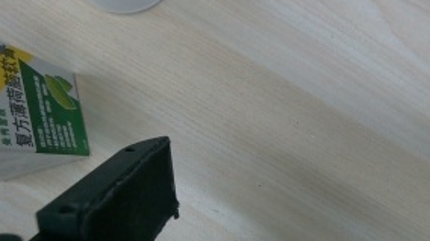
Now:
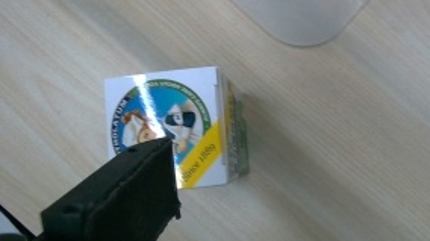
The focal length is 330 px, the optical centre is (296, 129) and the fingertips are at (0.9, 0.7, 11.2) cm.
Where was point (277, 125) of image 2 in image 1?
[115, 99]
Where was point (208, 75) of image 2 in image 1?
out of view
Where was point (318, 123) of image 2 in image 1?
[159, 90]
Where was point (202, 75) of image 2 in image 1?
out of view
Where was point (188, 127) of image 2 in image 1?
out of view
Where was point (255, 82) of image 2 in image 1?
[85, 59]
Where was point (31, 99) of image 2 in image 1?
out of view
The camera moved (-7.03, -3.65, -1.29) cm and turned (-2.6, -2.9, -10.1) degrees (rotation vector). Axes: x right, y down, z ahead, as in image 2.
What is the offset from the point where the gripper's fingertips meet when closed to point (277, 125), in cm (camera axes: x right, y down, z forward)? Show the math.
Same point in image 1: (115, 99)
Lens distortion: small
With the camera's turn undone = (115, 99) rotated by (2.6, 2.9, 10.1) degrees = (144, 56)
Shift in x = 144 - 277 = -133 px
Pixels from centre = 144 - 296 = -152 px
Depth = (focal length * move right - pixels from centre * move ahead) / shift = (330 * (-7.03) - (-152) * (-1.29)) / (-133) = (-2319.9 - 196.08) / (-133) = -2515.98 / (-133) = 18.9 cm
Right of the camera = (x - centre x) * depth / focal length = (277 - 296) * 18.9 / 330 = -1.1 cm
Down from the camera = (y - centre y) * depth / focal length = (125 - 129) * 18.9 / 330 = -0.2 cm
From the fingertips = (right, down, depth) - fingertips = (-1.1, -0.2, 18.9) - (0.9, 0.7, 11.2) = (-2.0, -0.9, 7.7) cm
If I closed now, would that point be between the fingertips? no
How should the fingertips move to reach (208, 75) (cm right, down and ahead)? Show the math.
Same point in image 1: out of view, so can't triangulate
Estimated depth ~ 12.4 cm
Right of the camera = (x - centre x) * depth / focal length = (208 - 296) * 12.4 / 330 = -3.3 cm
Down from the camera = (y - centre y) * depth / focal length = (75 - 129) * 12.4 / 330 = -2.0 cm
From the fingertips = (right, down, depth) - fingertips = (-3.3, -2.0, 12.4) - (0.9, 0.7, 11.2) = (-4.2, -2.7, 1.2) cm
If I closed now, would that point be between the fingertips? no
